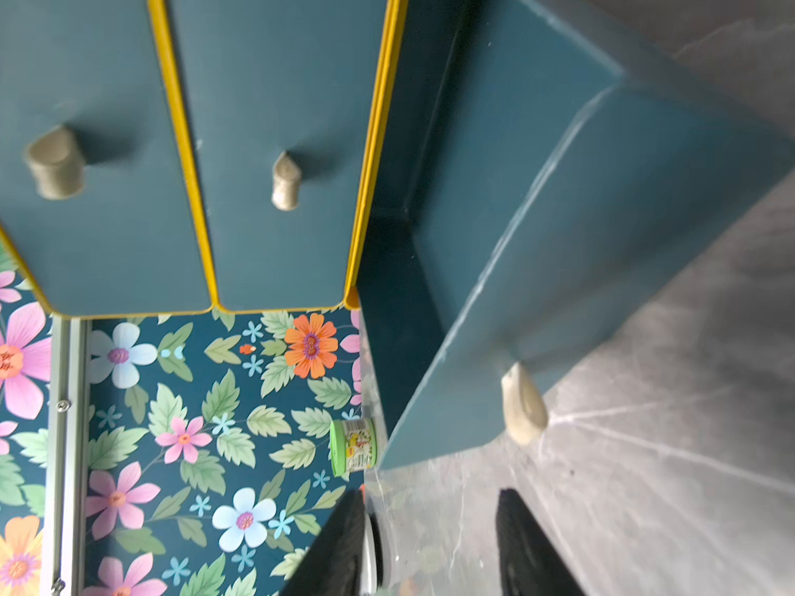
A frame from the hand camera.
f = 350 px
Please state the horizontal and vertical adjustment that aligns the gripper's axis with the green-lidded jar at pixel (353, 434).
You'd move 0.089 meters left and 0.262 meters down.
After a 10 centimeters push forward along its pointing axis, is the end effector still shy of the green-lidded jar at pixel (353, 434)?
Yep.
